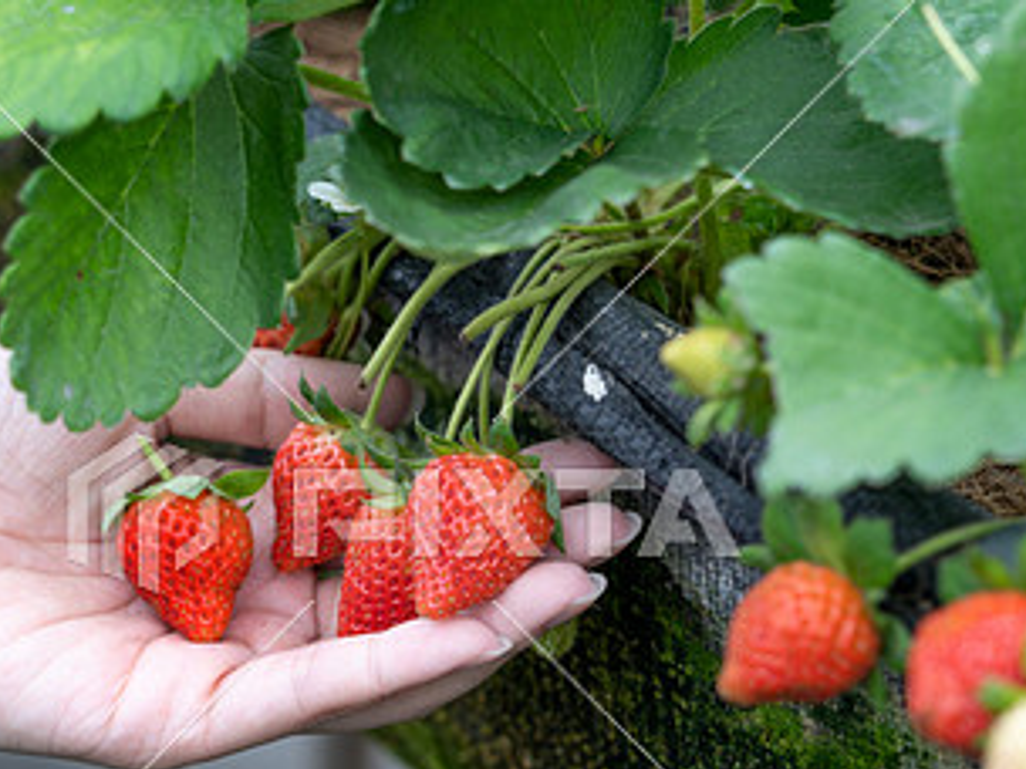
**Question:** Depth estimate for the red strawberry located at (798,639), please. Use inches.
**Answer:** 17.8 inches

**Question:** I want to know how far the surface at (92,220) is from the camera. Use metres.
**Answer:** 0.549 metres

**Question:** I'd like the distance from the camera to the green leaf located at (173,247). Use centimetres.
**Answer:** 55.7 centimetres

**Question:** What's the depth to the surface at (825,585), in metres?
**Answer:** 0.454 metres

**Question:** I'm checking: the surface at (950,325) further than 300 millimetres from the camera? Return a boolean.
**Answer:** true

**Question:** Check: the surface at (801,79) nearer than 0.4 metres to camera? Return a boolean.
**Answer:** false

